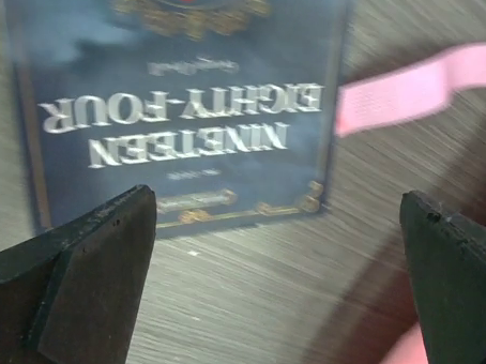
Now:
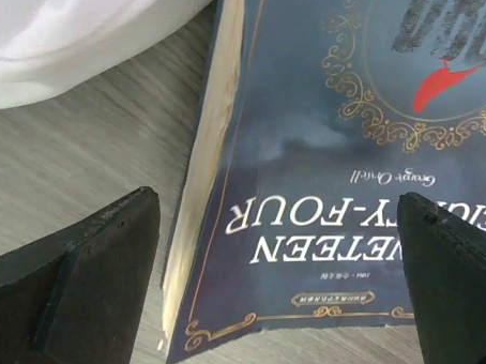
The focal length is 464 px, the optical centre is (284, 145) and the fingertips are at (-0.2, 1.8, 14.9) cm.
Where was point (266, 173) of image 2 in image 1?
[68, 75]
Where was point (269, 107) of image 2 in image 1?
[42, 10]
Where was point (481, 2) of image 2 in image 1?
out of view
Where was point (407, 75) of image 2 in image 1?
out of view
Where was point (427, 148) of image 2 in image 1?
[214, 35]
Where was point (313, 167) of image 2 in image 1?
[112, 64]
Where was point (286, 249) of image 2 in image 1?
[121, 151]
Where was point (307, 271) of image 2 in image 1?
[154, 173]
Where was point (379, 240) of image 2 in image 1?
[210, 132]
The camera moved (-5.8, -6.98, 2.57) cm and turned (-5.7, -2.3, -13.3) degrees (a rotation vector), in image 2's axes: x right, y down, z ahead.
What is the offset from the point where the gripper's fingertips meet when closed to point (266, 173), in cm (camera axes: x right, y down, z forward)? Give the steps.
Match in image 1: (68, 75)
Lens distortion: small
With the camera's turn undone = (68, 75) rotated by (5.7, 2.3, 13.3) degrees = (112, -18)
Shift in y = -18 - 173 = -191 px
Pixels from centre = -18 - 145 = -163 px
Depth = (focal length · move down - pixels from centre · move ahead) / shift = (464 · (-6.98) - (-163) · 2.57) / (-191) = (-3238.72 - (-418.91)) / (-191) = -2819.81 / (-191) = 14.8 cm
Right of the camera = (x - centre x) · depth / focal length = (266 - 284) · 14.8 / 464 = -0.6 cm
Down from the camera = (y - centre y) · depth / focal length = (173 - 145) · 14.8 / 464 = 0.9 cm
Offset = (right, down, depth) - fingertips = (-0.6, 0.9, 14.8) - (-0.2, 1.8, 14.9) = (-0.4, -0.9, -0.1) cm
Would closing now pinch that exact spot? maybe
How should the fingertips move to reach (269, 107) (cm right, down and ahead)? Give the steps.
Match in image 1: (42, 10)
Lens distortion: small
With the camera's turn undone = (42, 10) rotated by (5.7, 2.3, 13.3) degrees = (99, -90)
Shift in y = -90 - 107 = -197 px
Pixels from centre = -90 - 145 = -235 px
Depth = (focal length · move down - pixels from centre · move ahead) / shift = (464 · (-6.98) - (-235) · 2.57) / (-197) = (-3238.72 - (-603.95)) / (-197) = -2634.77 / (-197) = 13.4 cm
Right of the camera = (x - centre x) · depth / focal length = (269 - 284) · 13.4 / 464 = -0.4 cm
Down from the camera = (y - centre y) · depth / focal length = (107 - 145) · 13.4 / 464 = -1.1 cm
Offset = (right, down, depth) - fingertips = (-0.4, -1.1, 13.4) - (-0.2, 1.8, 14.9) = (-0.2, -2.9, -1.5) cm
Would closing now pinch that exact spot? no
